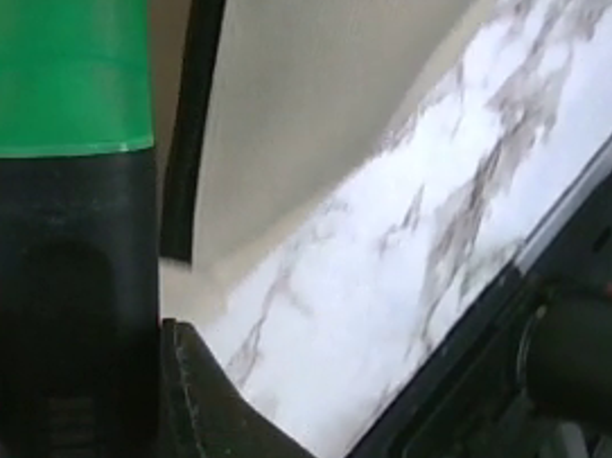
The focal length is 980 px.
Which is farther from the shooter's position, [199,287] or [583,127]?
[583,127]

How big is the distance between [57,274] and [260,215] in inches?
3.16

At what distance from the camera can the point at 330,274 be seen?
0.415 metres

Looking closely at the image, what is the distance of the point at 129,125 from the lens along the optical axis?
0.411 feet

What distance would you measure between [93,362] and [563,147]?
401 millimetres

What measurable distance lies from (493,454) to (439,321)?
0.074 metres

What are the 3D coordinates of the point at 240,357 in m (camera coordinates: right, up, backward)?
(-0.028, -0.051, -0.393)

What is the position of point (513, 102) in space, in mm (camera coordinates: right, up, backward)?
(91, 58, -469)

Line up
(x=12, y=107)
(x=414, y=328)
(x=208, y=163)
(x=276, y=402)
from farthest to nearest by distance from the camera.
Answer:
1. (x=414, y=328)
2. (x=276, y=402)
3. (x=208, y=163)
4. (x=12, y=107)

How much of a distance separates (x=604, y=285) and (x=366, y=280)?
148 mm

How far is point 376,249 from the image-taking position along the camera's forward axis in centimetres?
42.9

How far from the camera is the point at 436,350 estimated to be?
0.468 meters

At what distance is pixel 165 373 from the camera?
0.398 ft

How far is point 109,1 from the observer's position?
121 millimetres

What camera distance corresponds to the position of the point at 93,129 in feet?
0.401

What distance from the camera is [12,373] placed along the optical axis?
0.127 metres

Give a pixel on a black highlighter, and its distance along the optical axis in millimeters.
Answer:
(55, 226), 123 millimeters

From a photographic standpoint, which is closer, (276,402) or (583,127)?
(276,402)
